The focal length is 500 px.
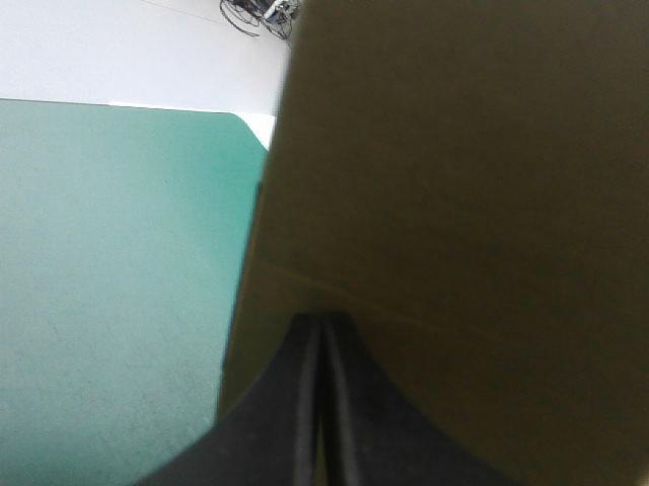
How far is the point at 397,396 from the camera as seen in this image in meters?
0.081

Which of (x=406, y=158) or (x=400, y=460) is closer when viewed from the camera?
(x=400, y=460)

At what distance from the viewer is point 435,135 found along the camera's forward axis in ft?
0.337

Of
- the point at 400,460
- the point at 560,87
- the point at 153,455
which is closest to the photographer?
the point at 400,460

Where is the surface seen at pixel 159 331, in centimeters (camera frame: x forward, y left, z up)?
(46.0, 14.7, -10.4)

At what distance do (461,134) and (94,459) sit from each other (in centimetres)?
38.5

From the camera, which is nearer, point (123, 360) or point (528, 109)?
point (528, 109)

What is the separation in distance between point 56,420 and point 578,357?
1.242 ft

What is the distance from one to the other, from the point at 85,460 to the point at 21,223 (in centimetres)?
20.6

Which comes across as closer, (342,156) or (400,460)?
(400,460)

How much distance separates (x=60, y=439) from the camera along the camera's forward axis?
365mm

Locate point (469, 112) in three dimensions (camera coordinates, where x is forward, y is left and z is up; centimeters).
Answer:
(10.0, -3.0, 2.1)

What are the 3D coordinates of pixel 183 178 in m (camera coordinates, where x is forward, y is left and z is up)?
(0.611, 0.167, 0.048)

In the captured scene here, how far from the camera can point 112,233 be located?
0.494 m

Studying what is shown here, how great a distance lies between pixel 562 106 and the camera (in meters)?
0.097

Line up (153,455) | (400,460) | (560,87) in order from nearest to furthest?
(400,460)
(560,87)
(153,455)

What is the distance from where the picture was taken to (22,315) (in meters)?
0.396

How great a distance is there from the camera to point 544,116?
9.8 centimetres

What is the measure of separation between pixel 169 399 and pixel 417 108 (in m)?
0.398

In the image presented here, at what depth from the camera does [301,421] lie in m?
0.074

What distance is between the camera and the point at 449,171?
105 millimetres

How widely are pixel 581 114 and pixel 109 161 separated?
531 millimetres

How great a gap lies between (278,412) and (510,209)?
63mm
